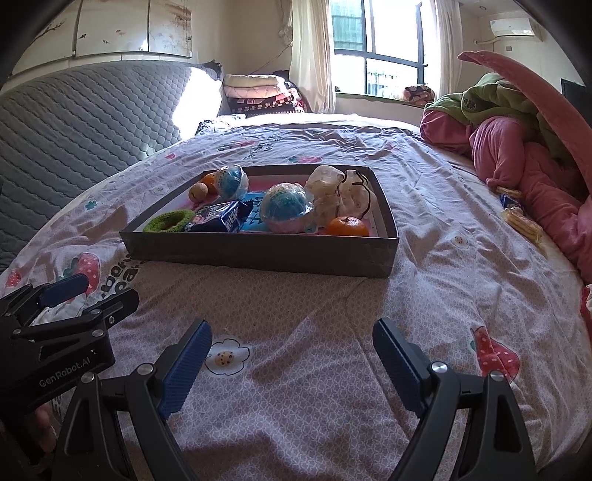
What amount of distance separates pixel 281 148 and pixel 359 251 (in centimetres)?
48.7

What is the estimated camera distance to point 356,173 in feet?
0.805

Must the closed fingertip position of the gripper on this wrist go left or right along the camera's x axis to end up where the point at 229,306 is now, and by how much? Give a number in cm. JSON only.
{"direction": "left", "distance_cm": 5.1}

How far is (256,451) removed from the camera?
8.5 cm

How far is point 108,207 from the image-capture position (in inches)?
14.03

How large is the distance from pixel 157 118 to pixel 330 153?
0.937 meters

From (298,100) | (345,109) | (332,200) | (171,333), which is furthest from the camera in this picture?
(345,109)

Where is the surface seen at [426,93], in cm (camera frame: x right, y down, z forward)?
(164.3, -206.0, 188.7)

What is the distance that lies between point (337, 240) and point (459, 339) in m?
0.117

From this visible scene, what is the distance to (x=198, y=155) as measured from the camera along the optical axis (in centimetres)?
53.9

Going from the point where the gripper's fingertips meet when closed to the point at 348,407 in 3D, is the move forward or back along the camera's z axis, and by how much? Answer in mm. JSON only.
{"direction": "back", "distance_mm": 24}

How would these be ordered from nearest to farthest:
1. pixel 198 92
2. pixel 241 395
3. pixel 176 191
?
pixel 241 395 < pixel 176 191 < pixel 198 92

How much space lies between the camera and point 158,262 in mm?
217

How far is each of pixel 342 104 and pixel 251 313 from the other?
2861mm

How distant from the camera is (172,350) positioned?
7.8cm

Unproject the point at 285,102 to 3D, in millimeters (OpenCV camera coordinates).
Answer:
(-74, -1316, 1585)

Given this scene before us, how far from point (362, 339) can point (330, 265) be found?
0.068 metres

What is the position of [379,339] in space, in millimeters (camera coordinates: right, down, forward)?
(42, 39, 101)

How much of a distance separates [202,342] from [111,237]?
0.329m

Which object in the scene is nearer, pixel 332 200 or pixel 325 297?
pixel 325 297

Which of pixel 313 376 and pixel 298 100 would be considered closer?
pixel 313 376

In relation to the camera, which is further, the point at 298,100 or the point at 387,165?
the point at 298,100

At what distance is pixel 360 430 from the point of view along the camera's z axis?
3.68 inches

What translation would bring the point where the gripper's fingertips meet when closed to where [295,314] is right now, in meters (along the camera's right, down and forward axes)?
(0.000, 0.003, 0.031)

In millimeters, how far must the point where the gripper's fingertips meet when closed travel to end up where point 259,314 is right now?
43

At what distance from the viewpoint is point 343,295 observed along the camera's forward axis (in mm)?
169

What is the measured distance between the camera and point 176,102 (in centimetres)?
93.9
